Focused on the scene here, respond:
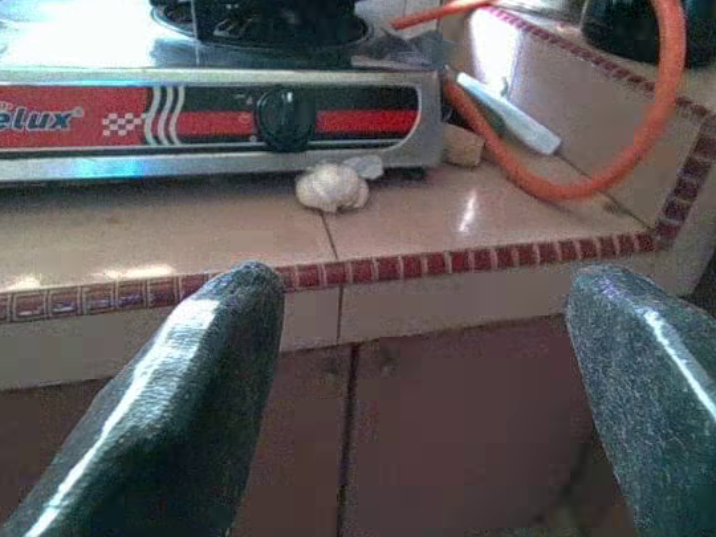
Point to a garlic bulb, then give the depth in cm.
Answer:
[334, 187], 41.6 cm

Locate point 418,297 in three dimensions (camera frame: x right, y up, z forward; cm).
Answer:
(4.6, -2.2, 40.8)

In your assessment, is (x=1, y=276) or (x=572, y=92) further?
(x=572, y=92)

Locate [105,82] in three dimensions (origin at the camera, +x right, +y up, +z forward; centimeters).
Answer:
(-18.1, 13.4, 38.7)

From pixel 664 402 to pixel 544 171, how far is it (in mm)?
501

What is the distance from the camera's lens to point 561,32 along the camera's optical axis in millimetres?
592

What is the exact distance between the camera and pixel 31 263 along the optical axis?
1.165ft

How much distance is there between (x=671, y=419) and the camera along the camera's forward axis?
66mm

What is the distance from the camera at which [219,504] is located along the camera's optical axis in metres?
0.073

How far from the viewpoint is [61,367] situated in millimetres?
360

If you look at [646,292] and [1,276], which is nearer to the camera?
[646,292]

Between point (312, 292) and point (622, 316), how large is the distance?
30.7cm

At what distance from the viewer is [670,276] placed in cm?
47.3

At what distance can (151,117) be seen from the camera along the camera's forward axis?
0.396 metres

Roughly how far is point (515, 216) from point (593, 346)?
378 millimetres

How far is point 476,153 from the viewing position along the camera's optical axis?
1.680 ft

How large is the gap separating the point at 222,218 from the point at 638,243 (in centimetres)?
34.3
